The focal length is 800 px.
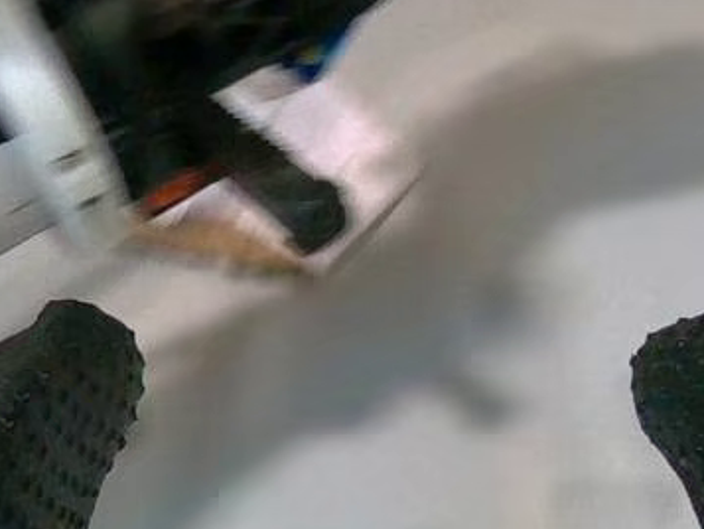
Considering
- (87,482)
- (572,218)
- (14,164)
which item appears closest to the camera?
(87,482)

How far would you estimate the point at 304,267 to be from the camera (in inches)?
10.20

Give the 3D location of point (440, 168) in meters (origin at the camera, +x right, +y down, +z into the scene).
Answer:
(0.031, -0.034, 0.284)

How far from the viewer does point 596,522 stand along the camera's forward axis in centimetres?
17.4

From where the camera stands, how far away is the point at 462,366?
0.215 metres

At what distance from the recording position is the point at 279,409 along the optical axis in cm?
21.8

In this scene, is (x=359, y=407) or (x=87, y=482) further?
(x=359, y=407)

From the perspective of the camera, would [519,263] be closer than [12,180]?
No

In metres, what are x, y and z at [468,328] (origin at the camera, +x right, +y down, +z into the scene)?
(0.032, 0.018, 0.224)

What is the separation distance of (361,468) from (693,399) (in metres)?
0.118

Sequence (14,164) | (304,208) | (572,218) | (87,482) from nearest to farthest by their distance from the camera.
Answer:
(87,482), (14,164), (304,208), (572,218)

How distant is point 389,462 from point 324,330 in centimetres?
5.1

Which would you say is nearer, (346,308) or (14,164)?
(14,164)

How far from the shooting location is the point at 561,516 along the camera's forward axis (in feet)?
0.581

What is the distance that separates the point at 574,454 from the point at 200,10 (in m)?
0.130

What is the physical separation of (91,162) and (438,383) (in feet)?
0.364

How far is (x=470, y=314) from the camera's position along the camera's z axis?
22.8cm

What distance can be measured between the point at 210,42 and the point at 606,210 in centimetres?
13.9

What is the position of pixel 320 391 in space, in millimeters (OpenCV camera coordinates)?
(-9, 35, 219)

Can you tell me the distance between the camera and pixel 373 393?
0.215m

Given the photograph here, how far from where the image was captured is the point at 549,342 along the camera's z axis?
21.4 centimetres

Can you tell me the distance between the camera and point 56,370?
0.080 meters

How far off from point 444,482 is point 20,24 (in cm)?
13.3
